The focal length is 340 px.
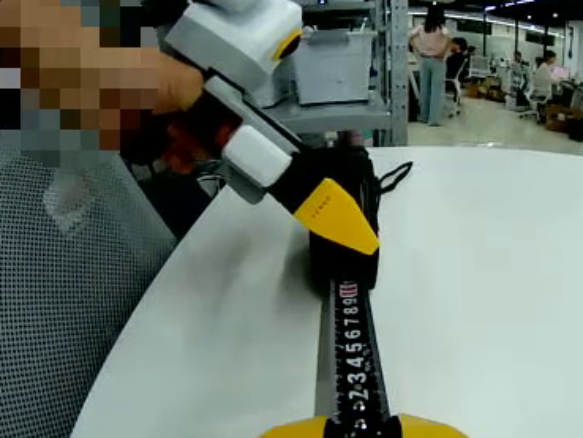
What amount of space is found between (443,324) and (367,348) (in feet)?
0.24

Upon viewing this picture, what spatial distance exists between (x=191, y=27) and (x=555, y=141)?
167.74 inches

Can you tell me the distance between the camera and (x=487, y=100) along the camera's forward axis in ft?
15.66

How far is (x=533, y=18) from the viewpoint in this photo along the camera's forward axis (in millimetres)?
4157

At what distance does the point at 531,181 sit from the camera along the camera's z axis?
0.35 metres

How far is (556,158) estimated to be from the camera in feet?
1.38

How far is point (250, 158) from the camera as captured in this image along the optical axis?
0.18 m

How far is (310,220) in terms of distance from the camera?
0.632ft

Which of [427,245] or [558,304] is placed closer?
[558,304]

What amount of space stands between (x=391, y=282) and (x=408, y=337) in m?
0.05

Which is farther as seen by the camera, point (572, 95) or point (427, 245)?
point (572, 95)

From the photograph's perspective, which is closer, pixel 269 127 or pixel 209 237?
pixel 269 127

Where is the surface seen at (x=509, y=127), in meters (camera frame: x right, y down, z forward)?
(2.692, -1.278, 3.504)

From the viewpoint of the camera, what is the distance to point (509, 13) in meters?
4.38

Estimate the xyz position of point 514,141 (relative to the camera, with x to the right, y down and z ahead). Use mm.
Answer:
(2332, -924, 2961)

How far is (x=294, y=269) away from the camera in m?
0.26

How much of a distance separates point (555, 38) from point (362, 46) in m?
6.02

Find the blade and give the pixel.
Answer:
[348,345]
